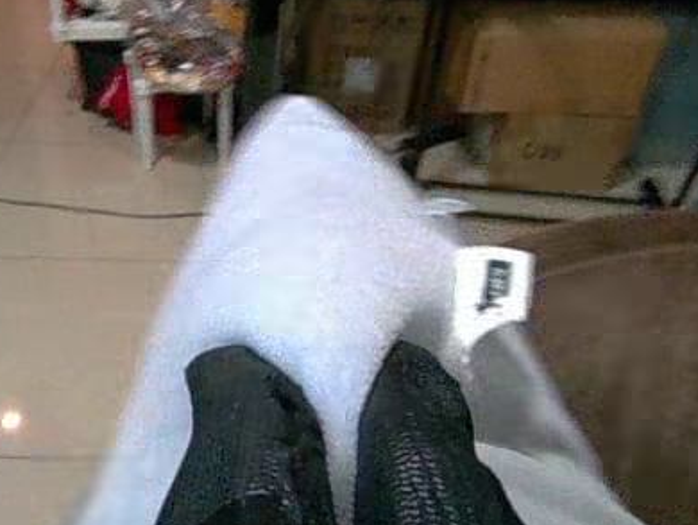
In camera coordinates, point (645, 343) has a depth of 59.1 cm.
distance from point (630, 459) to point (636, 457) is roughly 0.5 cm
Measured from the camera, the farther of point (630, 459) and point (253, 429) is point (630, 459).
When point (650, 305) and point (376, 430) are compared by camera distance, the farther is point (650, 305).
